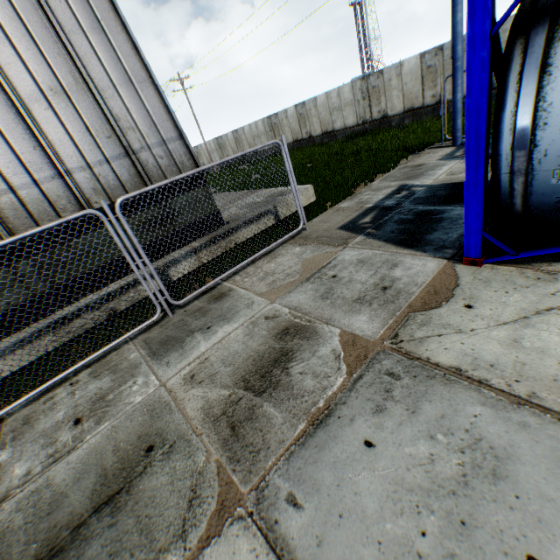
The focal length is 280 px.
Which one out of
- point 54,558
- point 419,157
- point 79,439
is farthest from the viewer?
point 419,157

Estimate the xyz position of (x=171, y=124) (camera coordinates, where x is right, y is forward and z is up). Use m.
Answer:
(-2.75, 7.11, 3.95)

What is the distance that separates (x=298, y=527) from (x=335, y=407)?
954 mm

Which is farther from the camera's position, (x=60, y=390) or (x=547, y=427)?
(x=60, y=390)

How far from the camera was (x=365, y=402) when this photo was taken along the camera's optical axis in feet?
8.51

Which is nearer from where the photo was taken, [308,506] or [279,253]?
[308,506]

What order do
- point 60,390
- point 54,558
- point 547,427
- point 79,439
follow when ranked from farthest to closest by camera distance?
point 60,390, point 79,439, point 54,558, point 547,427

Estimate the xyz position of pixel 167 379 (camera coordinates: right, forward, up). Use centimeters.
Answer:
(-149, 371, -132)

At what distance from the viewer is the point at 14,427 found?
3.80 meters

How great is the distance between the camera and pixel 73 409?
12.3ft

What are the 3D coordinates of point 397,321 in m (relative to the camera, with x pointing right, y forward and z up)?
(1.42, 3.37, -0.50)

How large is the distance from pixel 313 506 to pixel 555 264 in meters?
3.85

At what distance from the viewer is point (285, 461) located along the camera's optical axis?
7.73ft

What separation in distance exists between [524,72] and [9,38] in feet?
28.0

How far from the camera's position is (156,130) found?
6.91m

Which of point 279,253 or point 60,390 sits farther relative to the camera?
point 279,253

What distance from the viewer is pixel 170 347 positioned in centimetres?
433

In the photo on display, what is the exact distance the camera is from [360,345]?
3.22 metres

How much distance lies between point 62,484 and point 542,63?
6.12 m

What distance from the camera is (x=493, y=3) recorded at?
8.45ft

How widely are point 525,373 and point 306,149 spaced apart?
74.7 ft

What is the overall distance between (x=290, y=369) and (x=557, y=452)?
7.21 feet

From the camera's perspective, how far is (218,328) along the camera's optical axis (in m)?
4.39
